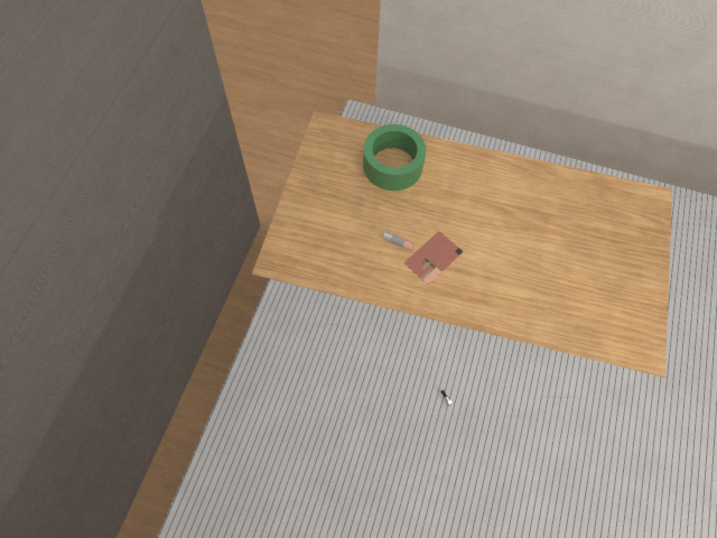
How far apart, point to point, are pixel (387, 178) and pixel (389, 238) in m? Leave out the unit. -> 0.10
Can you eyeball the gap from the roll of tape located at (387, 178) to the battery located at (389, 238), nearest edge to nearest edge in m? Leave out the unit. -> 0.09
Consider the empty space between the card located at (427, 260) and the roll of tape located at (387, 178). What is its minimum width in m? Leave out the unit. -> 0.10
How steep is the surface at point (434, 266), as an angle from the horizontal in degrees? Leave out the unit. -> 0
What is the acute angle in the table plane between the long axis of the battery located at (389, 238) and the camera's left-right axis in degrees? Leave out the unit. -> 26
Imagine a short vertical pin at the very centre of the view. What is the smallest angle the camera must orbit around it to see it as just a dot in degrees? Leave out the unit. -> 26
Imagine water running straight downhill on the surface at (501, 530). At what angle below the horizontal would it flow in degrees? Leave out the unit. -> 0
